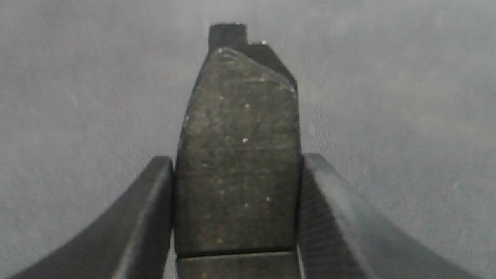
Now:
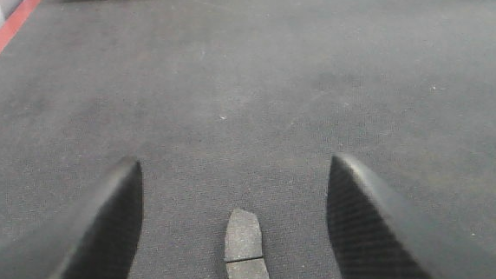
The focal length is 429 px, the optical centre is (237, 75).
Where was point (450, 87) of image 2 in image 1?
[457, 16]
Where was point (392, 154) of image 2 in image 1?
[386, 89]
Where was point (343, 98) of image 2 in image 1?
[341, 18]
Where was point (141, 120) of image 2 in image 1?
[115, 22]
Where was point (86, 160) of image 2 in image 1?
[51, 64]
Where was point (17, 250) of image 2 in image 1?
on the gripper
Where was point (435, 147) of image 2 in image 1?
[432, 85]
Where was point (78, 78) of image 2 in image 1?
out of view
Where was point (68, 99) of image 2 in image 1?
out of view
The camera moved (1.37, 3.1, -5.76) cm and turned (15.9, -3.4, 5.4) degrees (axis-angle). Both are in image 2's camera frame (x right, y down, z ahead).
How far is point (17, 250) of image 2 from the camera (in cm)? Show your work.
Match in image 1: it moves with the camera, so can't triangulate
Estimated depth ≈ 7.3 cm
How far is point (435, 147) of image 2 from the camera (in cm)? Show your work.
Match in image 1: (432, 85)
Lens distortion: small
With the camera's turn undone = (432, 85) rotated by (-15.9, 3.4, -5.4) degrees = (478, 189)
Parallax in x = 478 - 435 = 43 px
Pixels from centre = 478 - 237 = 241 px
Depth = (focal length * move right - pixels from centre * move ahead) / parallax = (429 * 1.37 - 241 * (-5.76)) / 43 = (587.73 - (-1388.16)) / 43 = 1975.89 / 43 = 46.0 cm
